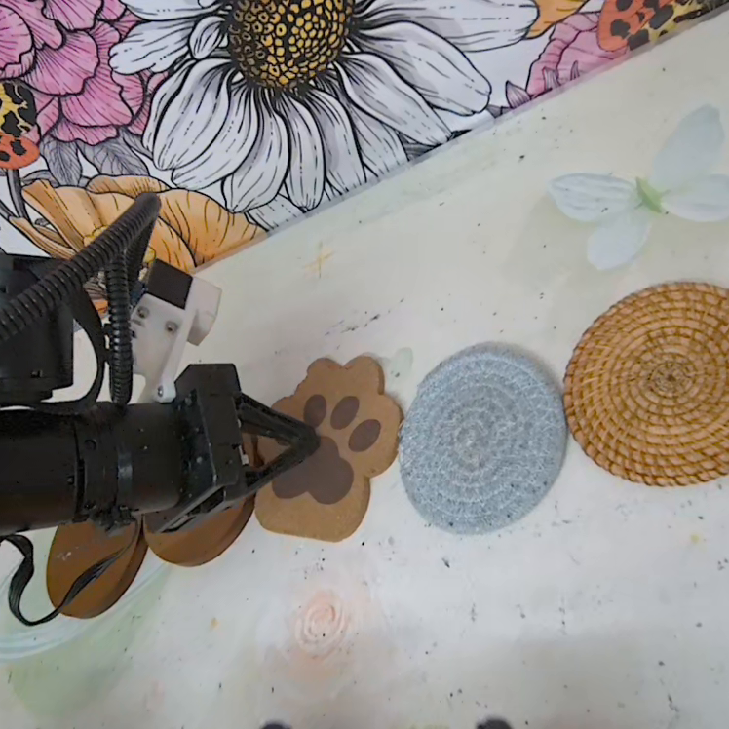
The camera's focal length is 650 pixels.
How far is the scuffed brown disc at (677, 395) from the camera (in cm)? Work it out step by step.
True span ~ 10.5 cm
Opposite edges: (677, 283), (677, 484)
Span in pixels = 484 - 283 = 201 px
Distance = focal length * true span / span in pixels = 650 * 10.5 / 201 = 34.0 cm
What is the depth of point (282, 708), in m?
0.381
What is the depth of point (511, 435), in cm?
37.0
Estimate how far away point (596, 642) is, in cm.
30.8
